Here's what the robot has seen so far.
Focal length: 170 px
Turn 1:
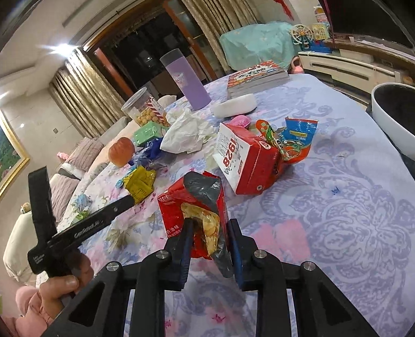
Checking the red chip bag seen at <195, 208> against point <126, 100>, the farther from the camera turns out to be point <126, 100>.
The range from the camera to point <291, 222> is 4.9 inches.
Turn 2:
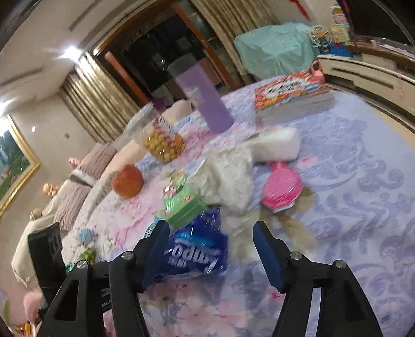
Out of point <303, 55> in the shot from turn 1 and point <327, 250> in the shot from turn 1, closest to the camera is point <327, 250> in the shot from turn 1.
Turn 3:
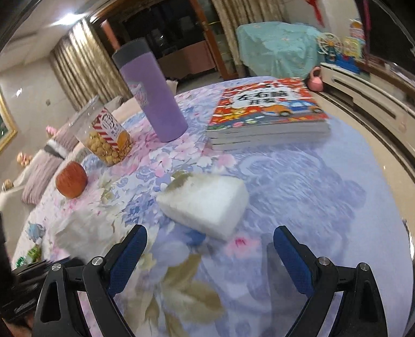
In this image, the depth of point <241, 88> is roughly 12.1 inches.
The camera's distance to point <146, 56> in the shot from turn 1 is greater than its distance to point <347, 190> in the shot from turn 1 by 106.7 inches.
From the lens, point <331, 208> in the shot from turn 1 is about 4.3 inches away.
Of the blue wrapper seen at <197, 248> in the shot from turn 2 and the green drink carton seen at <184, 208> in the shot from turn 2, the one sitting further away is the green drink carton.
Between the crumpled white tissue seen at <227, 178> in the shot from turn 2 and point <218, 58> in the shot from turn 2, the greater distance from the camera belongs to point <218, 58> in the shot from turn 2.
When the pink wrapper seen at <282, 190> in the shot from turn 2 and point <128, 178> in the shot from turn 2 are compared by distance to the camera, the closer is the pink wrapper seen at <282, 190> in the shot from turn 2.
